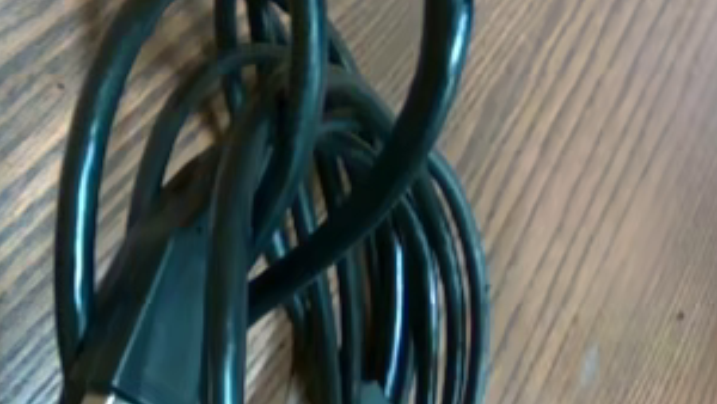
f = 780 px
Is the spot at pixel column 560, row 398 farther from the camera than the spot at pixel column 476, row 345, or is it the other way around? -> spot at pixel column 560, row 398
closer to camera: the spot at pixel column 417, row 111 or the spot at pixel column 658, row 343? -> spot at pixel column 417, row 111
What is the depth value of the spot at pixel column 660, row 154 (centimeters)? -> 30
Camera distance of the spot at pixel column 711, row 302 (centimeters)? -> 32
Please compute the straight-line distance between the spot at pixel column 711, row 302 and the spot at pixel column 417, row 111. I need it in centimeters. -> 26
